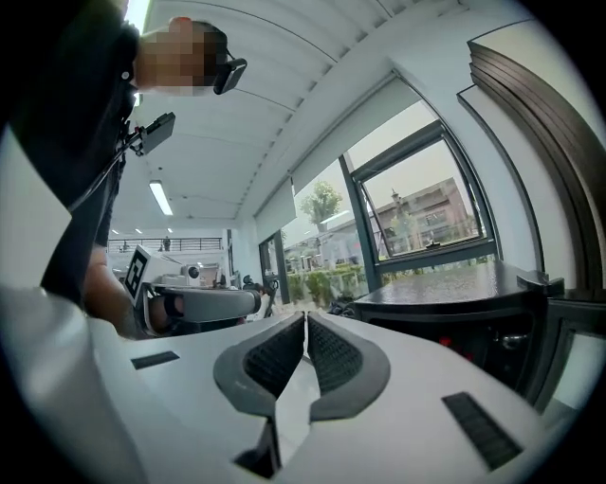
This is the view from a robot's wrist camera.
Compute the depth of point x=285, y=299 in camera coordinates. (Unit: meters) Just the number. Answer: 2.224
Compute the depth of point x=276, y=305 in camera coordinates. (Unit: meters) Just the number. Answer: 2.123
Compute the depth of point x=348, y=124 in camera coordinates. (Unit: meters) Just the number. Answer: 1.132
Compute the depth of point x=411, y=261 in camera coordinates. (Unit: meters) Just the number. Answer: 0.865
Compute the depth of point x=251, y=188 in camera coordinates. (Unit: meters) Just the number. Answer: 2.583
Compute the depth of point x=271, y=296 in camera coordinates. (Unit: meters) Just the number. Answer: 1.857
